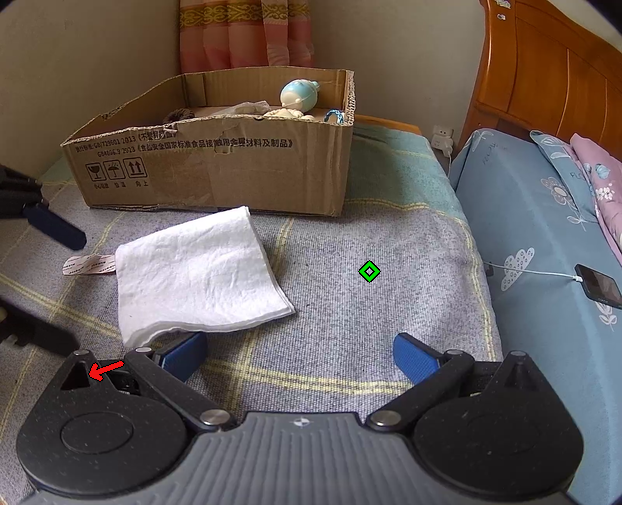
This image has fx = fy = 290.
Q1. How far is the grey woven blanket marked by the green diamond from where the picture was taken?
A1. 187 millimeters

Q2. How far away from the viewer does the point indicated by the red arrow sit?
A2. 65 millimeters

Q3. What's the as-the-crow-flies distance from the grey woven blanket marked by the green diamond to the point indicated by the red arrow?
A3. 165 millimeters

